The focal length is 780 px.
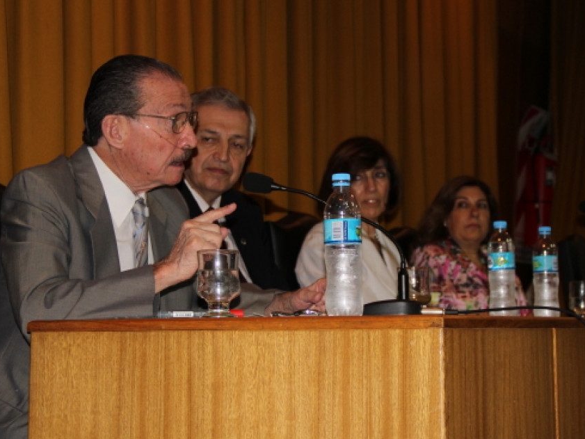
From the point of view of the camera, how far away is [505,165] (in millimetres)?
5338

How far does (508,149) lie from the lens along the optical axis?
211 inches

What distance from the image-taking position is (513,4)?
5393 mm

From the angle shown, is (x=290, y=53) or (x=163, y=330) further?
(x=290, y=53)

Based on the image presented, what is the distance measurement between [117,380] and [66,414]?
104 millimetres

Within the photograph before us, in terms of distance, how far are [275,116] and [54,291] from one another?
229cm

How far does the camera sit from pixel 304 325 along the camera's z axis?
123 centimetres

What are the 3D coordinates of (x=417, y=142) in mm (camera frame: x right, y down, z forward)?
(719, -446, 4506)

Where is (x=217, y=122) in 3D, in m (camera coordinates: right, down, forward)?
(-0.29, -0.37, 3.01)

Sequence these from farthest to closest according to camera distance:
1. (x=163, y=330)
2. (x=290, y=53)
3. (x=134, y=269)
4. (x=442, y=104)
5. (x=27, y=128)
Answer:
(x=442, y=104)
(x=290, y=53)
(x=27, y=128)
(x=134, y=269)
(x=163, y=330)

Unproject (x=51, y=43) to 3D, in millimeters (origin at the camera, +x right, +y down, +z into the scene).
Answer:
(-842, -616, 2772)

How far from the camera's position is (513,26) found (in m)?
5.38

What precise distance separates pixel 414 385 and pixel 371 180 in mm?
2266

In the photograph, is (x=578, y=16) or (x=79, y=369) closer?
(x=79, y=369)

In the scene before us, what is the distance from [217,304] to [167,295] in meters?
0.52

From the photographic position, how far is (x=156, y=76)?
6.62ft

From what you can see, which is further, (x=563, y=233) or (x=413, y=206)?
(x=563, y=233)

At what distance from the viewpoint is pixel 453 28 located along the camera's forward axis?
479 cm

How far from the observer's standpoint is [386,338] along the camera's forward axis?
3.85 ft

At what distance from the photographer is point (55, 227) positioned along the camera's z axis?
5.54ft

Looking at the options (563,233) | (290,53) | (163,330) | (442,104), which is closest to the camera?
(163,330)

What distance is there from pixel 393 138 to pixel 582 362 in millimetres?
2824

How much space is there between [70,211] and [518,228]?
4.18 metres
